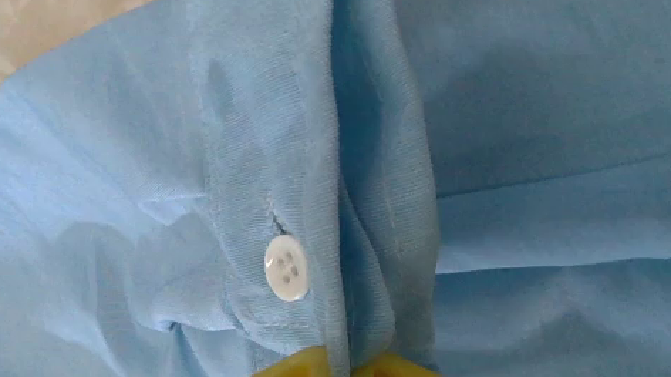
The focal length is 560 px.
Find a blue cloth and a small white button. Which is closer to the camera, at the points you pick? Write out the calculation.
Blue cloth: pixel (73, 288), depth ~ 21.5 cm
Small white button: pixel (285, 259), depth ~ 9.9 cm
Compare the depths: 9.9 < 21.5
Closer: small white button
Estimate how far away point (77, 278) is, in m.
0.213
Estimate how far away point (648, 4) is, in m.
0.126
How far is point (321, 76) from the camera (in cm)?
8.7
